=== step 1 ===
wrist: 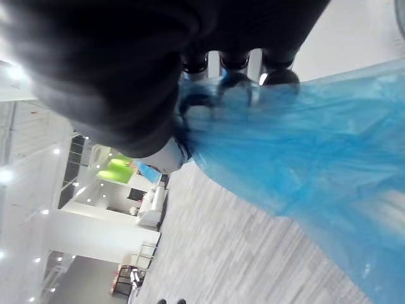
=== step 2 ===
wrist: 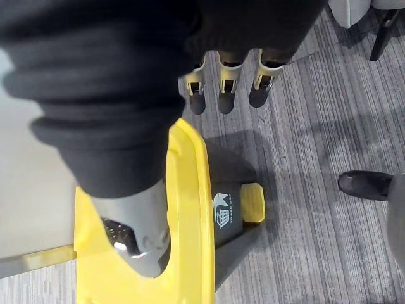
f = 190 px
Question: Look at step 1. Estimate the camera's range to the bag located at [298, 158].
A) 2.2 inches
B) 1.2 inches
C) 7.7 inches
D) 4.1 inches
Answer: D

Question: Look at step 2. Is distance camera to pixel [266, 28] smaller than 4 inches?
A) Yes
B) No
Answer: A

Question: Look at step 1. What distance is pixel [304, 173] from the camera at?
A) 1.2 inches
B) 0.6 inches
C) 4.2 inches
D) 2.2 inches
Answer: C

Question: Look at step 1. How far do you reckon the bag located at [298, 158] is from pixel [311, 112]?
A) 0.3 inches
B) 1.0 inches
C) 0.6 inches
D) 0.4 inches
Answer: B

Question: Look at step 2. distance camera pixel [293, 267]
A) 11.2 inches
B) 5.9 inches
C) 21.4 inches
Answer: C

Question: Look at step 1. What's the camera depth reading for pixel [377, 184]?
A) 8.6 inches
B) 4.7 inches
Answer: B

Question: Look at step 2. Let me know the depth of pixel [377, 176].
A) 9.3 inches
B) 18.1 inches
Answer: B

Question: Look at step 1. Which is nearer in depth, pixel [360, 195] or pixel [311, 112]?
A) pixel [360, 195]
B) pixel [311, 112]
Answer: B

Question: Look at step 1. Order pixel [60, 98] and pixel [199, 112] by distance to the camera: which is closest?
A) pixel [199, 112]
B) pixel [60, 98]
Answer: B

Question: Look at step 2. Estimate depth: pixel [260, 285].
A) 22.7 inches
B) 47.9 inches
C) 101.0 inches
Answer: A

